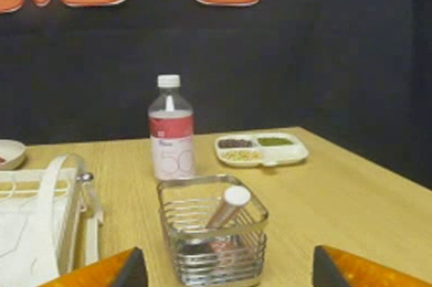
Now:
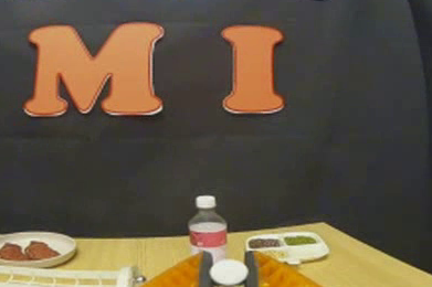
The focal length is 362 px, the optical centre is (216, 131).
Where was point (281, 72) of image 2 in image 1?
out of view
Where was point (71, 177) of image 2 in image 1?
[24, 79]
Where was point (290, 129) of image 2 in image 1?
[265, 23]
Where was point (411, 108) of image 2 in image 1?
[396, 21]
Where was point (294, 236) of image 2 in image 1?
[268, 137]
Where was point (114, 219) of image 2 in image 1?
[70, 124]
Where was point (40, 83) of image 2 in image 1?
out of view
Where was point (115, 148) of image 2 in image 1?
[74, 42]
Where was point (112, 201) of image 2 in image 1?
[68, 104]
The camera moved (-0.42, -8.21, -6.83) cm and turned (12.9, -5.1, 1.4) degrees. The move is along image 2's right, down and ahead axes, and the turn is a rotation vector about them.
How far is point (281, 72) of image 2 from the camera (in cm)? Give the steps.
In image 1: out of view, so can't triangulate
Depth by eye ~ 87.1 cm
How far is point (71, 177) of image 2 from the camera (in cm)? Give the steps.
In image 1: (24, 79)
Lens distortion: too large to triangulate
Depth by eye ~ 79.7 cm
